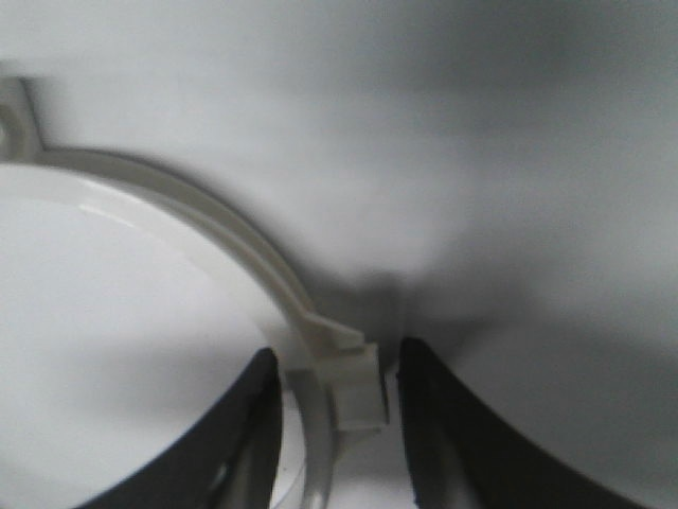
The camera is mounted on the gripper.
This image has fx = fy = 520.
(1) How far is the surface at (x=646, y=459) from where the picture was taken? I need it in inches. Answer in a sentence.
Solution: Seen from the camera, the surface at (x=646, y=459) lies at a depth of 5.0 in.
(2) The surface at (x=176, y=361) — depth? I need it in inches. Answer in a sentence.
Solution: The surface at (x=176, y=361) appears at a camera distance of 5.2 in.
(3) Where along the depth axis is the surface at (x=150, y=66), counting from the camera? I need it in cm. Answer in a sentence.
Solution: The surface at (x=150, y=66) sits 11.1 cm from the camera.
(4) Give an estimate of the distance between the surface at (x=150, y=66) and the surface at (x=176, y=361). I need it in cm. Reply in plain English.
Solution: Straight-line distance, the surface at (x=150, y=66) to the surface at (x=176, y=361): 7.0 cm.
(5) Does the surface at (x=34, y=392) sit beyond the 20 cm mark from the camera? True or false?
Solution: false
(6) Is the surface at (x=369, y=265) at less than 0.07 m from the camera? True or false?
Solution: false
